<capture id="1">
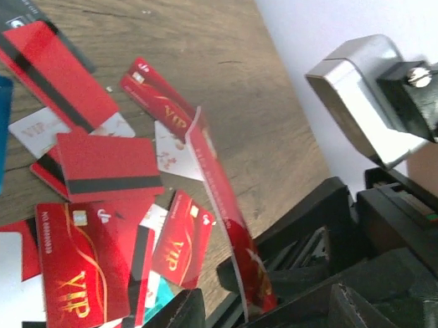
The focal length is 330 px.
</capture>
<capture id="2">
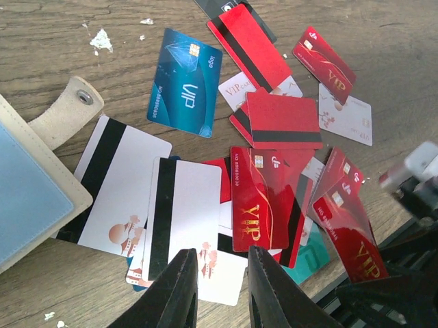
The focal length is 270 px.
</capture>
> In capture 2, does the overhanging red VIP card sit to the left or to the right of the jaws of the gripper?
Right
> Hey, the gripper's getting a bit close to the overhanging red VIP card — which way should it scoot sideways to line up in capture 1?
Left
